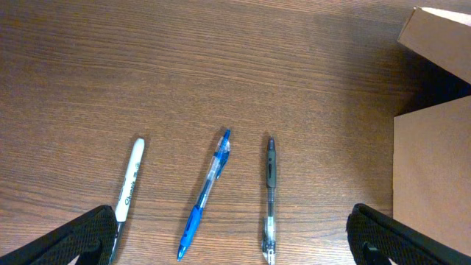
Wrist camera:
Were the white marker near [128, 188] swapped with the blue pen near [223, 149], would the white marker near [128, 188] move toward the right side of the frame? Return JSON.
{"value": "yes"}

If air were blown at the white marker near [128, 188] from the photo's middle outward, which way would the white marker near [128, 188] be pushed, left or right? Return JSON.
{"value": "left"}

